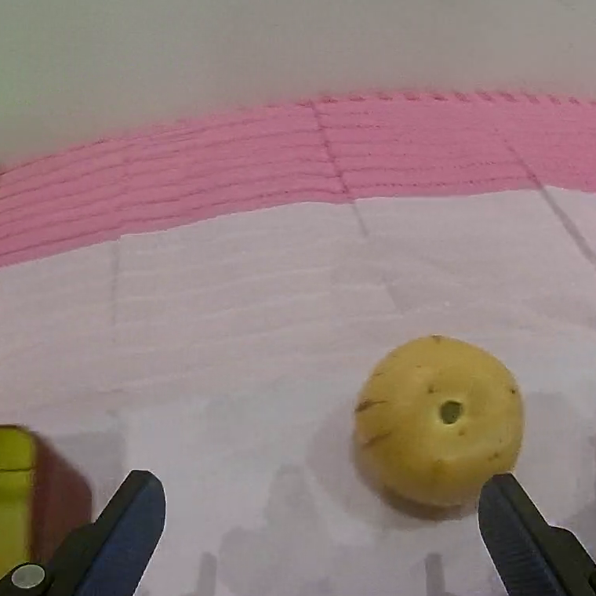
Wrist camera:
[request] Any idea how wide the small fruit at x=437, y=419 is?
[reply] 6.3 centimeters
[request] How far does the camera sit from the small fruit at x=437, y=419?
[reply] 16.8 centimeters
